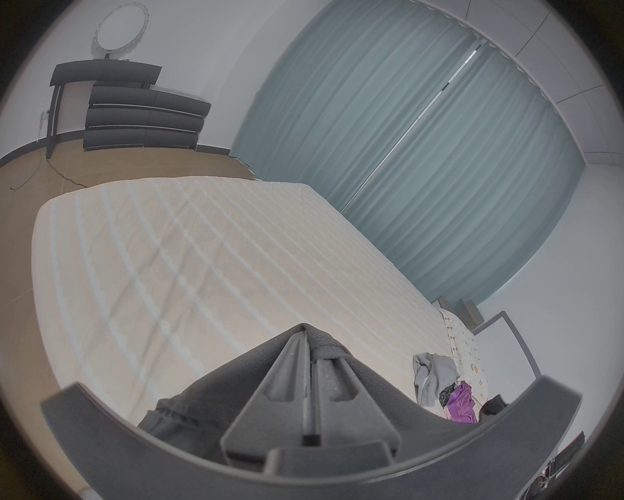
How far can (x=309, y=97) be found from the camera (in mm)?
1294

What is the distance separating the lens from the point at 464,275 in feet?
4.063

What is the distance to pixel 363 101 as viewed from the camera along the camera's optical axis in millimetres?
1129

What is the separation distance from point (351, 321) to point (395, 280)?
0.625 metres

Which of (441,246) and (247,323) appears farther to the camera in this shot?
(441,246)

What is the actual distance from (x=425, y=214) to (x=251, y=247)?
140.5 cm

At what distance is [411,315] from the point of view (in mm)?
773

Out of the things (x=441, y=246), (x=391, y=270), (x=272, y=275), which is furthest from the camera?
(x=441, y=246)

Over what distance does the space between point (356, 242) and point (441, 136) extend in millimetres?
1158

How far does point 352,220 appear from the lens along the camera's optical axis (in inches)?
59.92

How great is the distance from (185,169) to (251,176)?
0.748 m

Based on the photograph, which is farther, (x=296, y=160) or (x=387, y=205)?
(x=296, y=160)

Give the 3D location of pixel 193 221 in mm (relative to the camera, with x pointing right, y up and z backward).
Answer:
(-310, 74, -388)

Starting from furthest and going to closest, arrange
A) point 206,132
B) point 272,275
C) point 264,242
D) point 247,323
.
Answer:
point 206,132 → point 264,242 → point 272,275 → point 247,323

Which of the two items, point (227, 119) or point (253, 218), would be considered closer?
point (253, 218)

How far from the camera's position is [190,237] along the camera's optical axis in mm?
353

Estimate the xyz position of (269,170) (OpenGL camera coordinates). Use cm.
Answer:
(-45.5, 87.6, -173.0)

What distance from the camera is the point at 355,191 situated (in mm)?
1431

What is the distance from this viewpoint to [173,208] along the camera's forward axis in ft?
1.210

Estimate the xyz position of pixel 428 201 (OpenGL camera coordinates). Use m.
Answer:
(0.975, 0.399, -1.197)

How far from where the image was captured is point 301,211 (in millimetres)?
842

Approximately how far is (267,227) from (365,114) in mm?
1384

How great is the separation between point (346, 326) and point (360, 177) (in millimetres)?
1293
